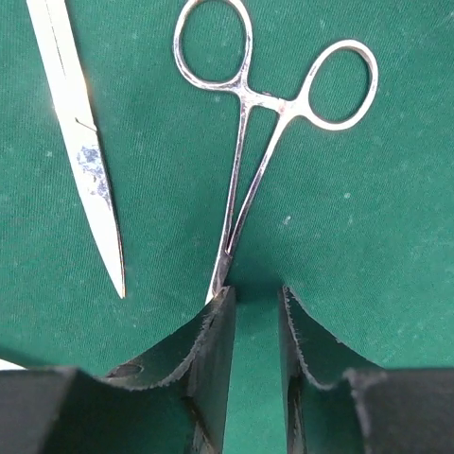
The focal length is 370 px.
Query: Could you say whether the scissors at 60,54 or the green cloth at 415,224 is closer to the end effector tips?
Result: the green cloth
